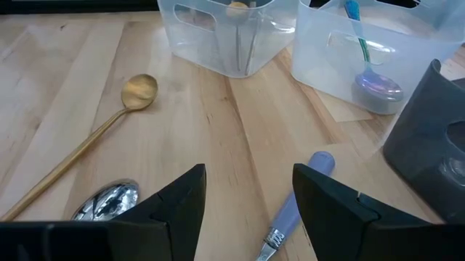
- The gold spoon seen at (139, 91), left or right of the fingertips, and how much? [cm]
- 9.8 cm left
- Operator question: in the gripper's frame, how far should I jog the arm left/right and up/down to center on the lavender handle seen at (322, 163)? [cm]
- 6.3 cm right and 3.5 cm down
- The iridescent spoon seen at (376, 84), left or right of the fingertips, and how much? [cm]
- 12.6 cm right
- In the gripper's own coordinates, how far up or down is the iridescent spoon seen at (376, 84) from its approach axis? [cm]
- 2.1 cm up
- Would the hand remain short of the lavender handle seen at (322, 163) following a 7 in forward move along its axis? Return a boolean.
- false
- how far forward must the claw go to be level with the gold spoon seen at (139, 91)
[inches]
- 5.1 in
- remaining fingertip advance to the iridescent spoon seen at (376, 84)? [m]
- 0.125 m
